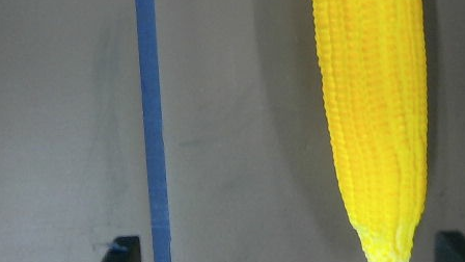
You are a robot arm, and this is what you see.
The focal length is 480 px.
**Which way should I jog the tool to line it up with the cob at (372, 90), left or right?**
Measured against the claw, the cob at (372, 90) lies right.

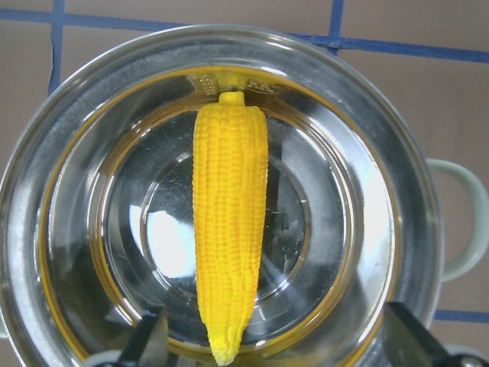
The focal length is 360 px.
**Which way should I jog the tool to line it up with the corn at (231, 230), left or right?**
Measured against the claw, the corn at (231, 230) lies left.

